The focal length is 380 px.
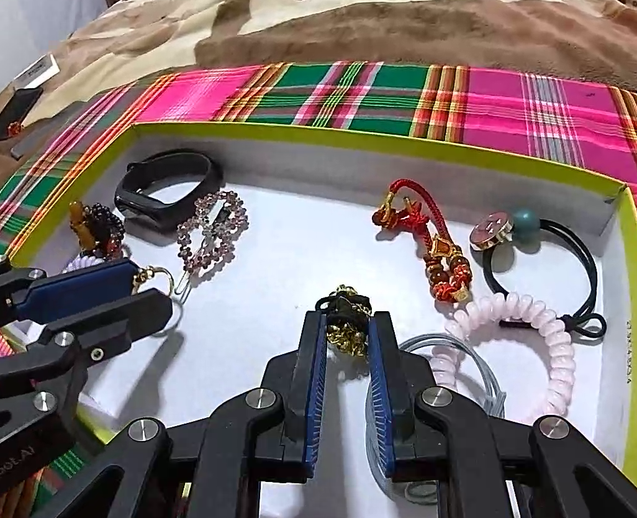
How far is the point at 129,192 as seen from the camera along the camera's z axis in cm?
19.4

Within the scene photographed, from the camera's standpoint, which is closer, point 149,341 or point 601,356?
point 601,356

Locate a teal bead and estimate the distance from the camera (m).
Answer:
[526, 226], 0.141 m

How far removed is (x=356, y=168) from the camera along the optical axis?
174 mm

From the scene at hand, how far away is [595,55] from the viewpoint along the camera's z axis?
0.33 metres

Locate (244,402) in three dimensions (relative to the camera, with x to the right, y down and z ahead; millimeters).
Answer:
(-17, 33, 83)

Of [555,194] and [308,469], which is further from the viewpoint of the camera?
[555,194]

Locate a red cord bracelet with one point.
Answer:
(428, 235)

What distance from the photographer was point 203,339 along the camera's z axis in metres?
0.15

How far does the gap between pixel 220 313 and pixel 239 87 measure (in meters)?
0.21

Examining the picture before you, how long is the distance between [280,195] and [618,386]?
17.4cm

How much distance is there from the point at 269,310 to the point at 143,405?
69 mm

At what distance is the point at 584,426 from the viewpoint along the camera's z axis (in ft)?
0.33

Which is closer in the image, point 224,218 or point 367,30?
point 224,218

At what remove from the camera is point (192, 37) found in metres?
0.57

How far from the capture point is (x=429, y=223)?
0.16 m

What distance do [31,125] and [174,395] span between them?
679 mm

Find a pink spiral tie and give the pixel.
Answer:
(533, 328)

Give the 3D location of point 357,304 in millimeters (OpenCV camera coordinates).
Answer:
(14, 16, 135)

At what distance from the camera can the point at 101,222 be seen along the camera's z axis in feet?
0.61
